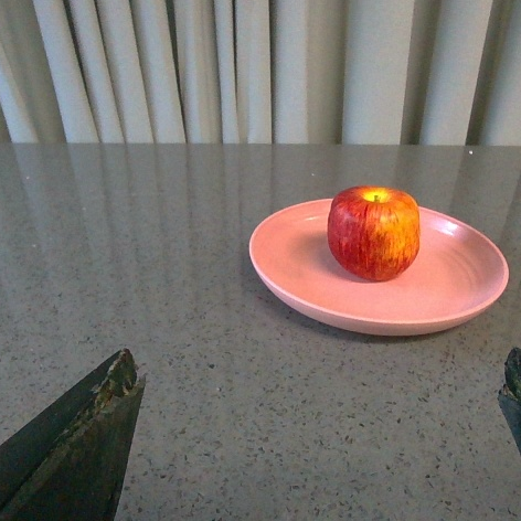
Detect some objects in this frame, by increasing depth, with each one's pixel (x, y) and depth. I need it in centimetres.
1. red apple: [373, 233]; 30.5 cm
2. pink plate: [457, 273]; 34.7 cm

